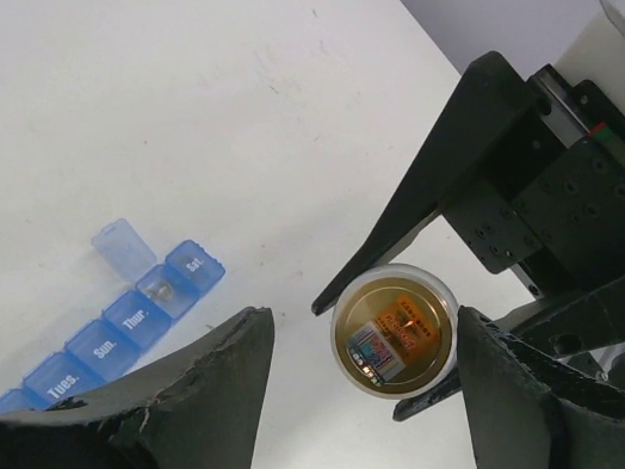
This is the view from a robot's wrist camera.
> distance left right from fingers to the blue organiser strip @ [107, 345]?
0.165 meters to the left, roughly.
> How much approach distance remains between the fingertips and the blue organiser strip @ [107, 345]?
0.065 meters from the fingertips.
